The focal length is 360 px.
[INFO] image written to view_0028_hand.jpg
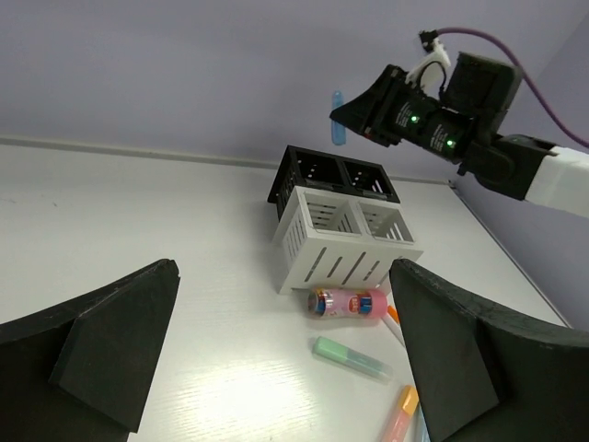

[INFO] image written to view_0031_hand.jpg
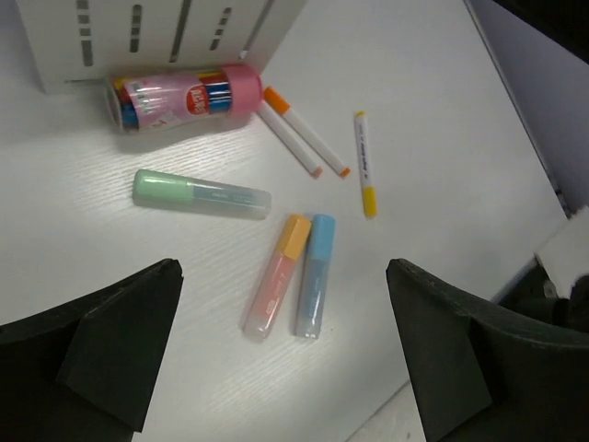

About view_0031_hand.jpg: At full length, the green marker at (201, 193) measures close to 11.8 centimeters.
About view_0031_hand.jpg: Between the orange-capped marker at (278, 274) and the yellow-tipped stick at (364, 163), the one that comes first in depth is the orange-capped marker.
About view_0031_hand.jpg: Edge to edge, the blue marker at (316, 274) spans 2.4 centimeters.
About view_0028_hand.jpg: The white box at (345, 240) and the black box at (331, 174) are 18.9 centimeters apart.
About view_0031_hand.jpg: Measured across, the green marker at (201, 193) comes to 2.9 centimeters.
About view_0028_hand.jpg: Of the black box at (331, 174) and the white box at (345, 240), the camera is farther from the black box.
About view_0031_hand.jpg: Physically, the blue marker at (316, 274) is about 11.6 centimeters in length.
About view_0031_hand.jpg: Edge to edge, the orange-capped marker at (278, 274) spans 2.3 centimeters.
